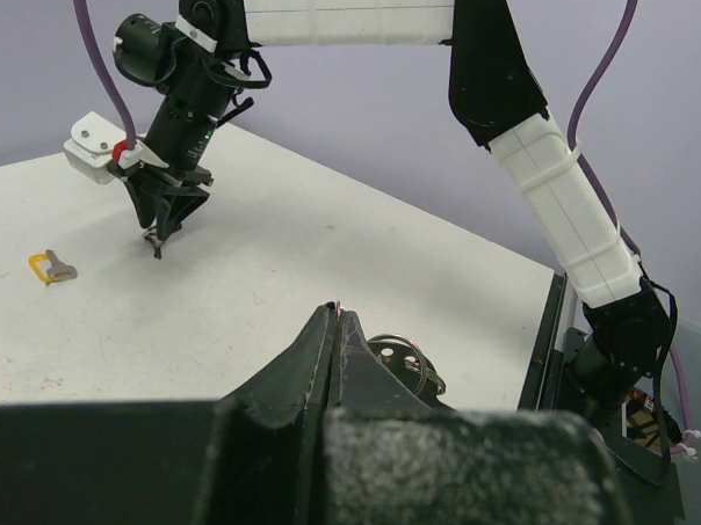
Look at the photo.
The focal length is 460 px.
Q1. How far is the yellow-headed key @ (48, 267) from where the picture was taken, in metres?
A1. Around 0.469 metres

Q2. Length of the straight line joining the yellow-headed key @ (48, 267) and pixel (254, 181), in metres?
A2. Around 0.336 metres

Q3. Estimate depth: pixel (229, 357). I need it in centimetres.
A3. Around 43.1 centimetres

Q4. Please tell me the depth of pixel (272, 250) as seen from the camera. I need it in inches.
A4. Around 23.2 inches

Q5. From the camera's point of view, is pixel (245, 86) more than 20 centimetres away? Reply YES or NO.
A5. YES

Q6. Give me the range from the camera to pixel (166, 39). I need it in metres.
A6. Around 0.415 metres

